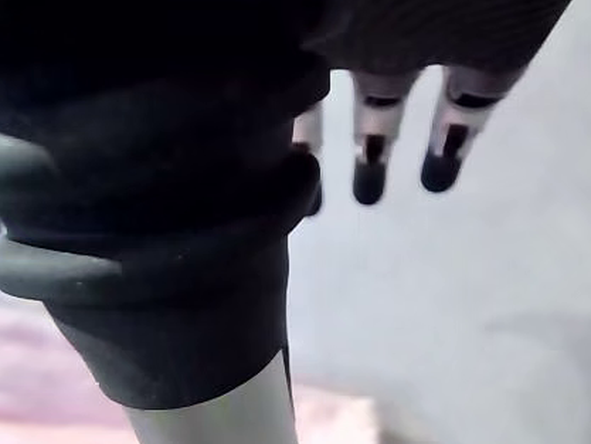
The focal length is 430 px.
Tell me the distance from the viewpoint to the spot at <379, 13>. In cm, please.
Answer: 7.1
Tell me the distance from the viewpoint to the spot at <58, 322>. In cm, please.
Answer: 7.7
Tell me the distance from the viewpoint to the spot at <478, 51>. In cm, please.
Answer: 8.3
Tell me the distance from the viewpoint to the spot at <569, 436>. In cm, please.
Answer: 45.5
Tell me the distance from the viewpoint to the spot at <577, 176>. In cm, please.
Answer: 42.5
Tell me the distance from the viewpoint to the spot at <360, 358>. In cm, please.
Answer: 45.2
